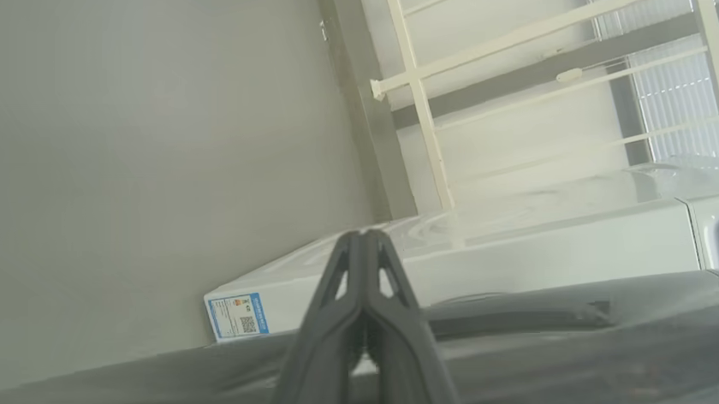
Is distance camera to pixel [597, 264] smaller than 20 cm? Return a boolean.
False
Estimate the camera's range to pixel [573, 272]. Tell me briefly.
That's 44.9 cm.
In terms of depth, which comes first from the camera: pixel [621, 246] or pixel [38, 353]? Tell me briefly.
The nearer one is pixel [621, 246].
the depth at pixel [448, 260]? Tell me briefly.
Approximately 48.7 cm.
